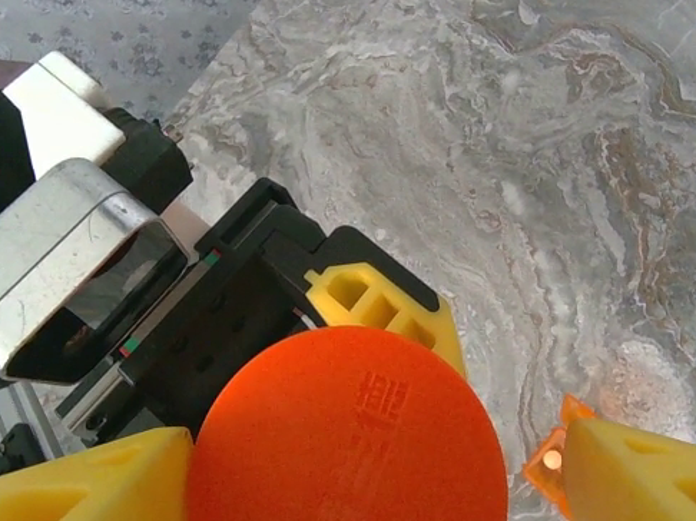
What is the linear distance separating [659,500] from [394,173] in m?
0.44

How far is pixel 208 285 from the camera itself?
0.17 m

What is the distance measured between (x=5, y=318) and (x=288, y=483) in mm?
63

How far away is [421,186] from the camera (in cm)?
47.4

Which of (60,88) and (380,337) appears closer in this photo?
(380,337)

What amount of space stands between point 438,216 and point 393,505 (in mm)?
387

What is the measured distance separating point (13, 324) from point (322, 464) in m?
0.07

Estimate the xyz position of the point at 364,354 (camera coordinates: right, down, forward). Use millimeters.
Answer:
(3, 15, 88)

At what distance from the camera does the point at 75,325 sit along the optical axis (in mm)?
123

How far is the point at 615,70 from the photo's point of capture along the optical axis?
424mm

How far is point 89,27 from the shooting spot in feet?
2.10

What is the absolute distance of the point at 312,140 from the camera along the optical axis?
1.822 ft

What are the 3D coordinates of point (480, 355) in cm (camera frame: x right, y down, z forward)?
(9.6, 6.8, 40.1)

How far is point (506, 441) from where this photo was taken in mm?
373

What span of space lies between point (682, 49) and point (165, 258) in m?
0.43

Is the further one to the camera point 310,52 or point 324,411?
point 310,52

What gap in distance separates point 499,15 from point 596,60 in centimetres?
10.9

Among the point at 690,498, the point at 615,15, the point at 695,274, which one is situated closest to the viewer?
the point at 690,498

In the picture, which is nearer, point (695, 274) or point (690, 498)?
point (690, 498)

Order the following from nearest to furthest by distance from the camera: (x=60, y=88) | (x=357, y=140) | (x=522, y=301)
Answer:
(x=60, y=88) < (x=522, y=301) < (x=357, y=140)

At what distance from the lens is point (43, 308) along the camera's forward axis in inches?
4.21

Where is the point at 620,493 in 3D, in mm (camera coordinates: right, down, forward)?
(36, 31, 73)

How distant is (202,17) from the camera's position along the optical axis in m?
0.72
